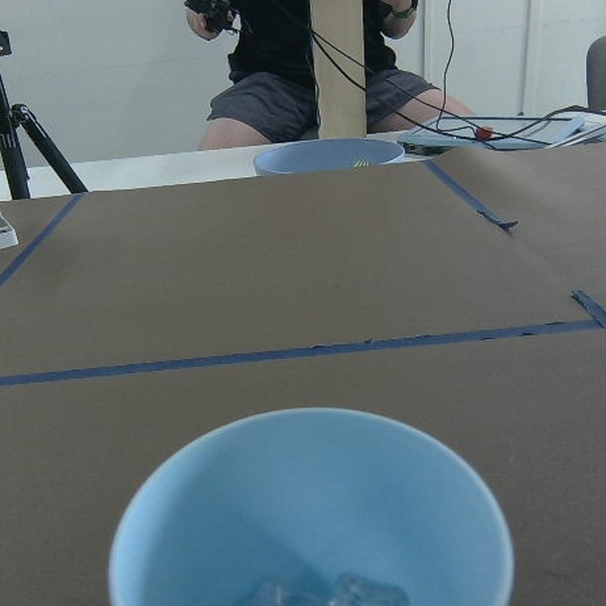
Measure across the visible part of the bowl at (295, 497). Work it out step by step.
Actual size ≈ 7.8 cm
Edge pixels: (128, 507), (498, 507)
Apparent size = 498 − 128 = 370 px
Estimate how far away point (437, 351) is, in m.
0.330
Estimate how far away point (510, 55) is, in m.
2.476
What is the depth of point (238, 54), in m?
1.602
